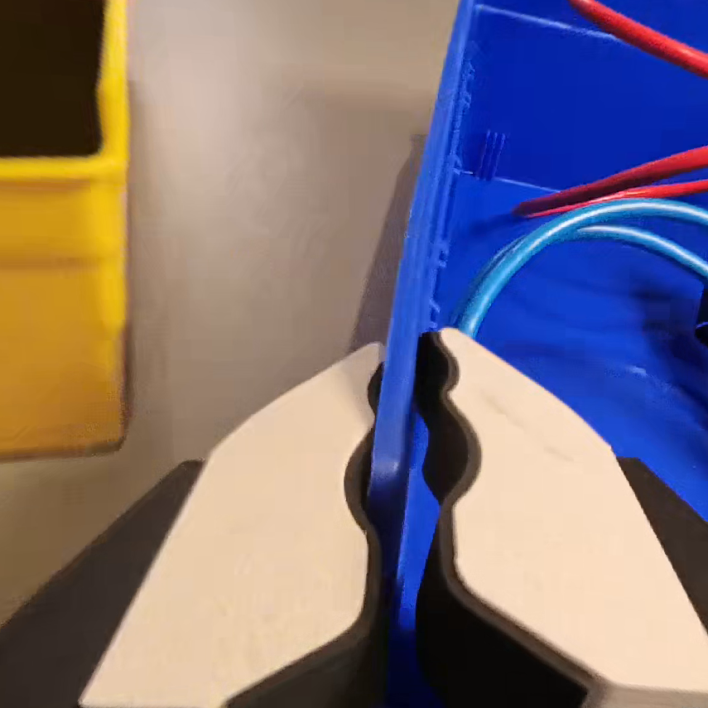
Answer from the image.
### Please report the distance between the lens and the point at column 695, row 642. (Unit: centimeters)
around 6.5 centimeters

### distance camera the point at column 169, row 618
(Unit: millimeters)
around 73 millimeters

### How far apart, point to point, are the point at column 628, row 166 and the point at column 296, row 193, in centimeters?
around 16.5 centimeters

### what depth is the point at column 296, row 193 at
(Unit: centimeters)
around 32.3 centimeters

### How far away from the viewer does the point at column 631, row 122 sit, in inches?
around 12.4 inches

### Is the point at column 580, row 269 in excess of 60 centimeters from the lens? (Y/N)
N

